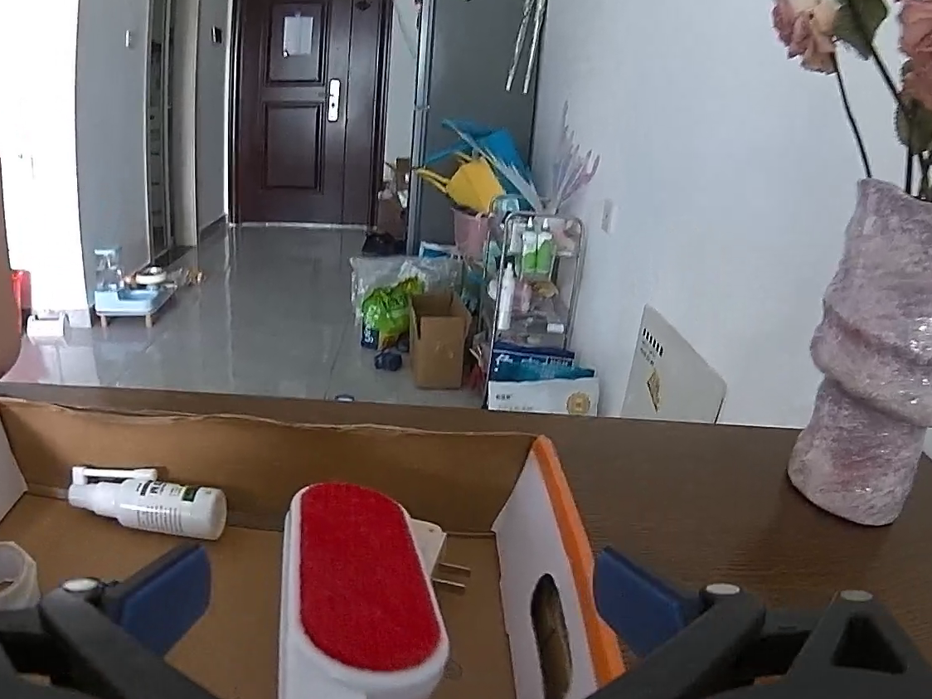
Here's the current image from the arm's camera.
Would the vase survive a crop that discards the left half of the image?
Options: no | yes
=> yes
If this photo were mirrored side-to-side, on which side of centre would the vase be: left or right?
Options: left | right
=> left
